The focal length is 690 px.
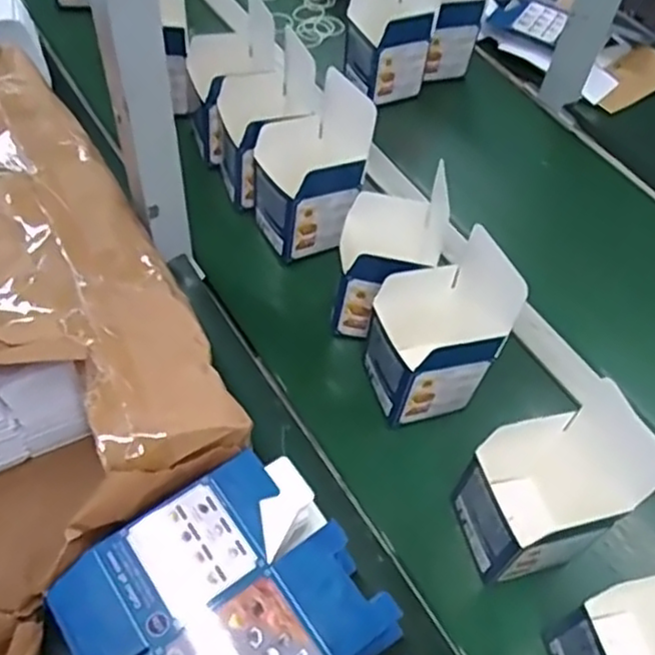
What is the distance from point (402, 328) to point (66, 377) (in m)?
0.302

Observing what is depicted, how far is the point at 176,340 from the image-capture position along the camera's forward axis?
564 mm

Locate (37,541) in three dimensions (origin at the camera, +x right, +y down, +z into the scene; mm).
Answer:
(-235, 173, 555)

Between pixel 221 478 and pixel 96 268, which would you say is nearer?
pixel 221 478

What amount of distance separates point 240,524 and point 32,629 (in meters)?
0.150

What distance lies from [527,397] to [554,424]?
129 millimetres

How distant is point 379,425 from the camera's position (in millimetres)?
645

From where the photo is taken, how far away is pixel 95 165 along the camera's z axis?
0.661m

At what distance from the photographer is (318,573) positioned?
469 mm

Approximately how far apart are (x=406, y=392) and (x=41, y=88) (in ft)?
1.537

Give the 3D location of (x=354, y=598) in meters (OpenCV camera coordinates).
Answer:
(0.018, 0.183, 0.463)

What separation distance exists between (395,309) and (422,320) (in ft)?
0.122

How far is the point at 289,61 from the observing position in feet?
2.347

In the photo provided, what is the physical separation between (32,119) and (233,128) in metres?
0.207

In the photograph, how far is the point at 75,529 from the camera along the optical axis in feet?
1.532

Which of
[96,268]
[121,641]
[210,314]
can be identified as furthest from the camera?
[210,314]

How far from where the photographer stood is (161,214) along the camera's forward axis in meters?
0.660

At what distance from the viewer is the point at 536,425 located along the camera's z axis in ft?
1.755

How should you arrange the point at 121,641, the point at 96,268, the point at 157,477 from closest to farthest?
the point at 121,641
the point at 157,477
the point at 96,268

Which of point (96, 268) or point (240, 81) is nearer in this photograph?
point (96, 268)

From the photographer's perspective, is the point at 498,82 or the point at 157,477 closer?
the point at 157,477

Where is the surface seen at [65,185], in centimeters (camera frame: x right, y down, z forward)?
(-24.2, -13.1, 63.4)

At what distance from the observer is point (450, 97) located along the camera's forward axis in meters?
0.918
